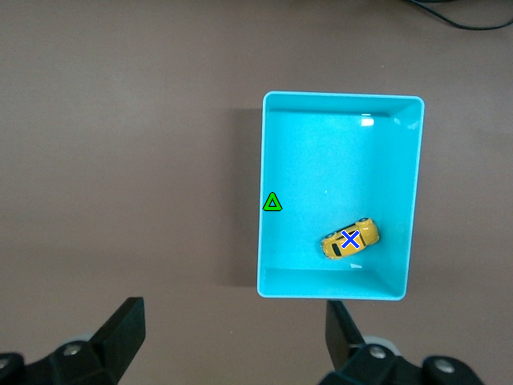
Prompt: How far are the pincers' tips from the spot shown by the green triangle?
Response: Measured at the fingertips, my distance to the spot shown by the green triangle is 423 mm.

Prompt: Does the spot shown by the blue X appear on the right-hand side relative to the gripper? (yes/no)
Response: Yes.

